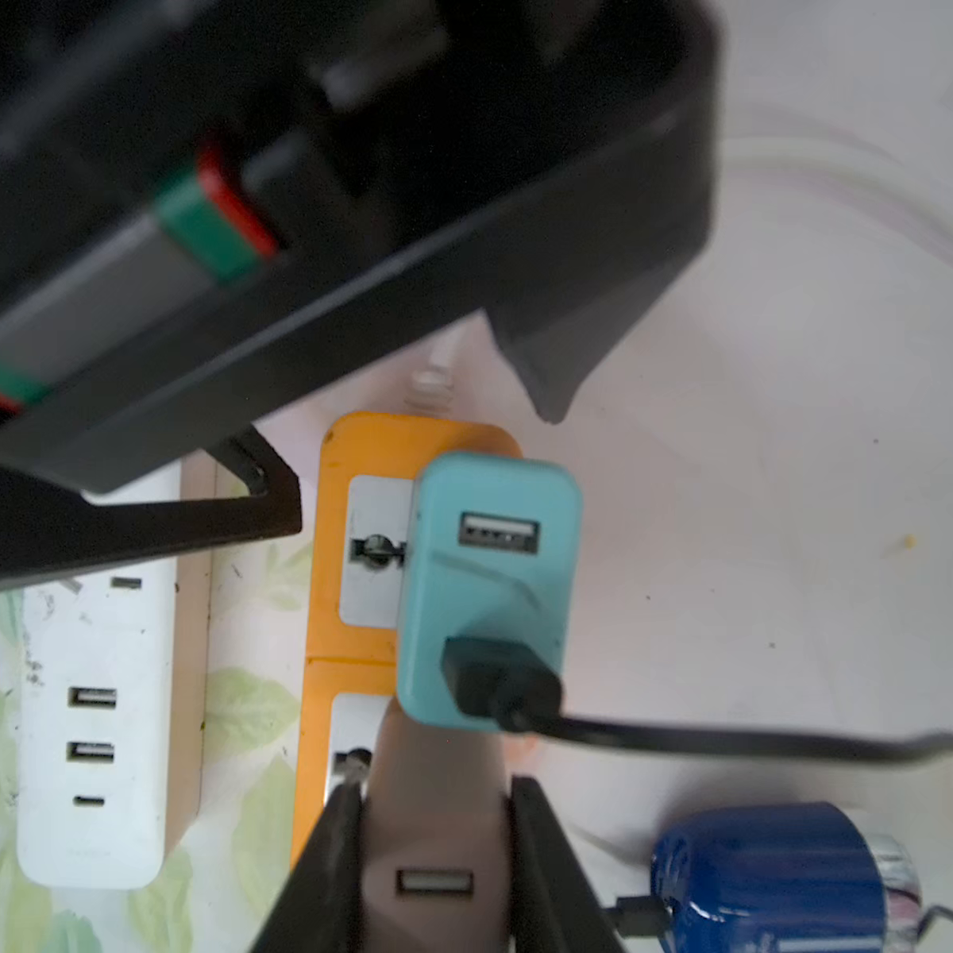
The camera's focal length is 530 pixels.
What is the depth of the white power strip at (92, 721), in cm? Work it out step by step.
Real size ≈ 4.2 cm
Opposite edges: (20, 719), (170, 724)
Size in the image = √((170 − 20)² + (724 − 719)²) = 150 px
Depth = focal length × real size / size in the image = 530 × 4.2 / 150 = 14.8 cm
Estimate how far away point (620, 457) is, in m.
0.174
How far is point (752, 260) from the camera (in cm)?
17.2
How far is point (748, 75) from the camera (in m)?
0.169
